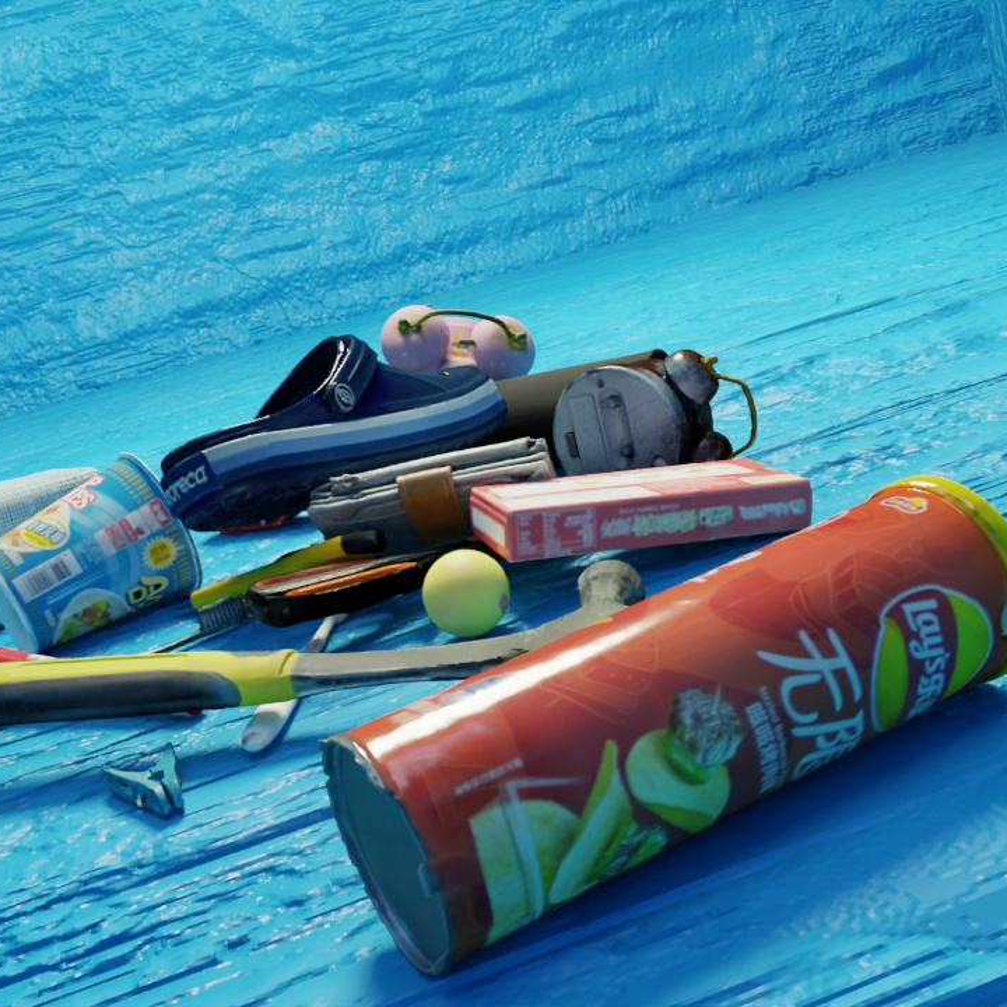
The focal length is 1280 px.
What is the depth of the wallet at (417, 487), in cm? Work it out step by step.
Opposite edges: (312, 521), (554, 470)
Actual span across the view ≈ 15.8 cm
Span in the image = √((554 − 312)² + (521 − 470)²) = 247 px
Depth = focal length × actual span / span in the image = 1280 × 15.8 / 247 = 81.9 cm
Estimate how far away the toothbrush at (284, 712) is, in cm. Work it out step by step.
Opposite edges: (342, 614), (249, 753)
Actual span across the view ≈ 7.9 cm
Span in the image = √((342 − 249)² + (753 − 614)²) = 167 px
Depth = focal length × actual span / span in the image = 1280 × 7.9 / 167 = 60.6 cm
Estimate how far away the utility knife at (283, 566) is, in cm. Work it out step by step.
Opposite edges: (190, 600), (384, 536)
Actual span across the view ≈ 11.4 cm
Span in the image = √((384 − 190)² + (600 − 536)²) = 204 px
Depth = focal length × actual span / span in the image = 1280 × 11.4 / 204 = 71.5 cm
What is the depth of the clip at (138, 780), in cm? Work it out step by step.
Opposite edges: (104, 780), (181, 780)
Actual span across the view ≈ 3.1 cm
Span in the image = 181 − 104 = 77 px
Depth = focal length × actual span / span in the image = 1280 × 3.1 / 77 = 51.5 cm
